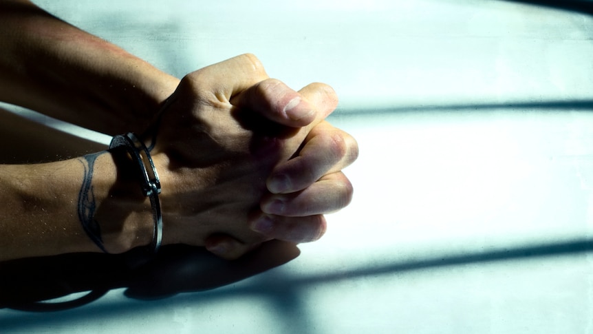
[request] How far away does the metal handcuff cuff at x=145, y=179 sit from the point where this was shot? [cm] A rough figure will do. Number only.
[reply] 49
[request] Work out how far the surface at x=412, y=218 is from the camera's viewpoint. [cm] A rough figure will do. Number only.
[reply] 56
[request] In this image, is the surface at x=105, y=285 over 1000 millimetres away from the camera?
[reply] no
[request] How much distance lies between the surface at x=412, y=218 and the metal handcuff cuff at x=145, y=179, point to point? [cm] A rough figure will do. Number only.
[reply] 18
